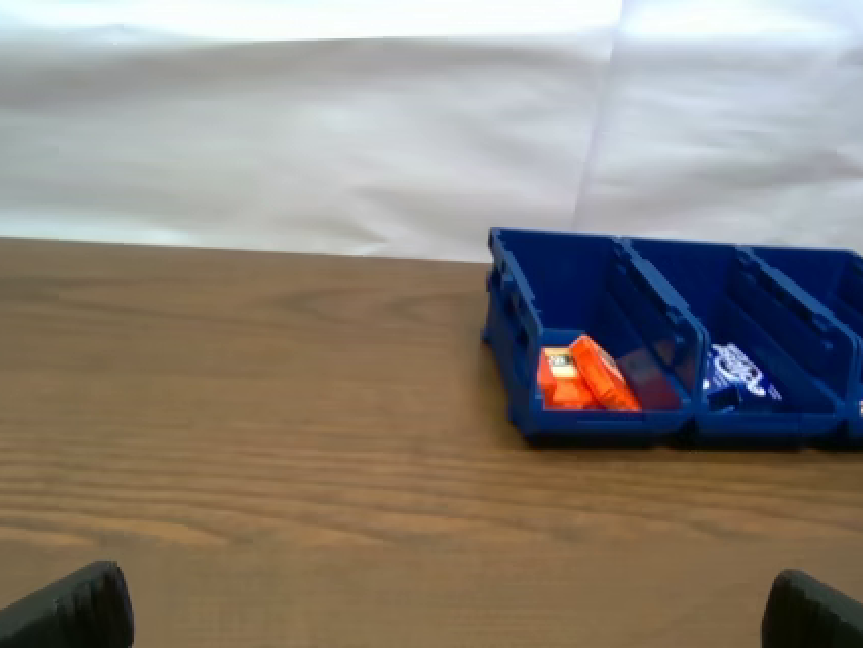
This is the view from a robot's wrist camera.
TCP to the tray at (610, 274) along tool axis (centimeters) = 39.8
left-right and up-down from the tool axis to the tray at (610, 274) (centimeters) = right: 10.4 / down: 8.1
